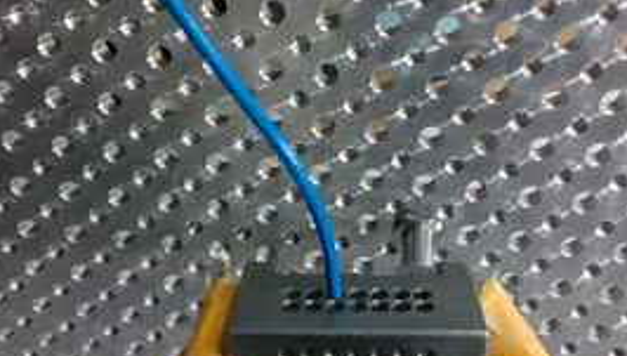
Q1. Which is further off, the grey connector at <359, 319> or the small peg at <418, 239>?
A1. small peg

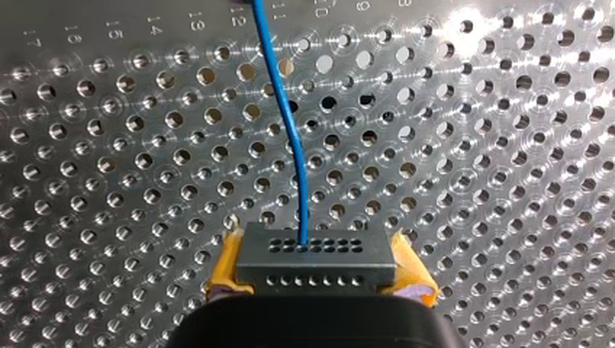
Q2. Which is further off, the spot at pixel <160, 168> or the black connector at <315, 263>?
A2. spot at pixel <160, 168>

